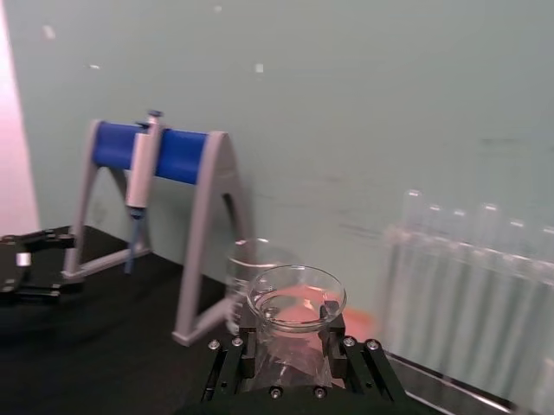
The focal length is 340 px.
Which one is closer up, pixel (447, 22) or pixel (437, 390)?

pixel (447, 22)

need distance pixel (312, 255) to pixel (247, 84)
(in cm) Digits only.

26.6

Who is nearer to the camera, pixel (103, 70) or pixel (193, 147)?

pixel (193, 147)

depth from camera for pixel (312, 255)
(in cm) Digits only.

49.4

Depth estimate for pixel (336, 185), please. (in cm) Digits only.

44.8

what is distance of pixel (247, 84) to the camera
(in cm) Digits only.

49.4

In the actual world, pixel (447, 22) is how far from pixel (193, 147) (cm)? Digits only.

32.0

